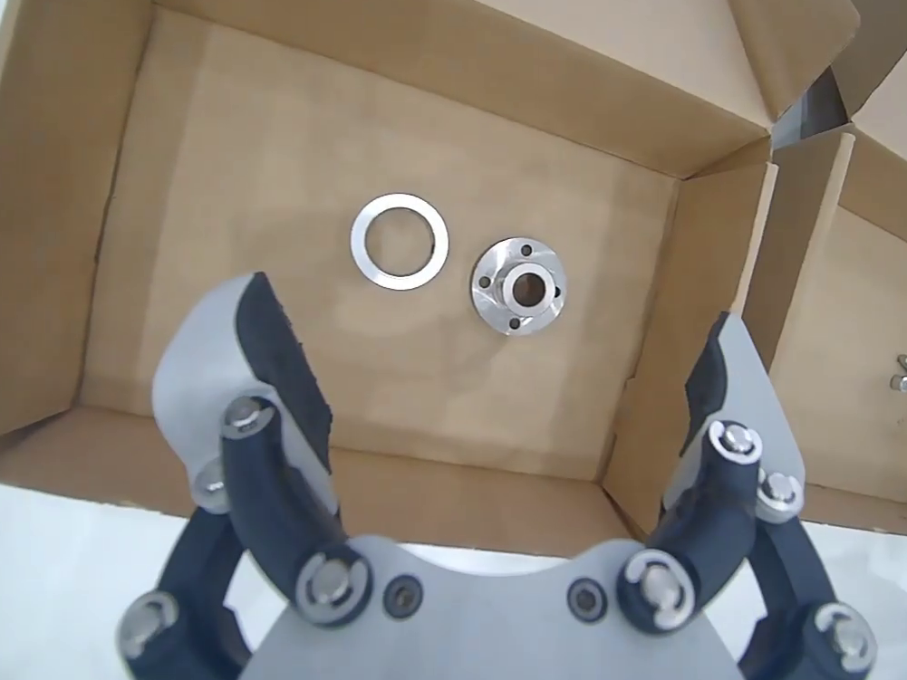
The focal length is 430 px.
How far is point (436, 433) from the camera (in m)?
0.250
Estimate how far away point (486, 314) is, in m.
0.243
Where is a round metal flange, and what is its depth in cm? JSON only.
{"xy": [519, 278], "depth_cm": 23.8}
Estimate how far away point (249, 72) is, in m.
0.209
